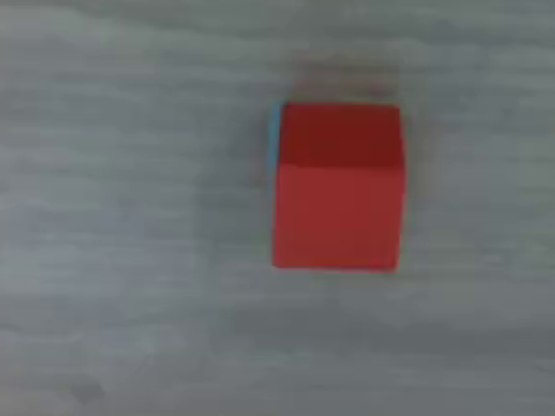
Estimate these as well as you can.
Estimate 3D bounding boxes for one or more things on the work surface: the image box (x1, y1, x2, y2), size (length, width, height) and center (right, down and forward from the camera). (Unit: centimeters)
- red cube: [274, 103, 405, 272]; [2.5, 2.3, 2.8]; [1.3, -0.7, 23.6] cm

